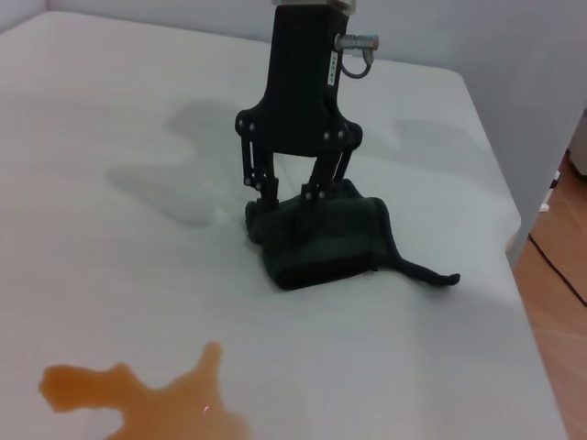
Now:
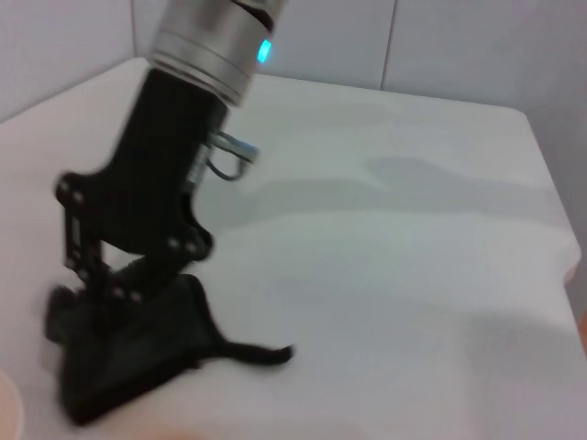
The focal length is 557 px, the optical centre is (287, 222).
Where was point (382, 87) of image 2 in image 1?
hidden
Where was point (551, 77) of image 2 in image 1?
[486, 37]
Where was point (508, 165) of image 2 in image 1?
[447, 130]
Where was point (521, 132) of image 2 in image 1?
[458, 95]
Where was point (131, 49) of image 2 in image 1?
[43, 5]
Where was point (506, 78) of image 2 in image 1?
[443, 38]
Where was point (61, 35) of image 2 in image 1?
out of view
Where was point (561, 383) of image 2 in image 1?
[510, 360]
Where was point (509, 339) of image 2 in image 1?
[456, 315]
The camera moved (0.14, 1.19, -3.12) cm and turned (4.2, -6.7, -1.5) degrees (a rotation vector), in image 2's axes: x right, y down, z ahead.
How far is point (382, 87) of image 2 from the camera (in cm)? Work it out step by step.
In image 1: hidden, so can't triangulate
Depth ≈ 83.6 cm
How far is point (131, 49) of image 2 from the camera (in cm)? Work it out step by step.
In image 1: (43, 5)
Lens distortion: small
With the camera's turn undone = (43, 5) rotated by (-4.2, 6.7, 1.5) degrees = (127, 54)
Parallax in y = 54 − 49 = 5 px, too small to triangulate
Depth ≈ 85.7 cm
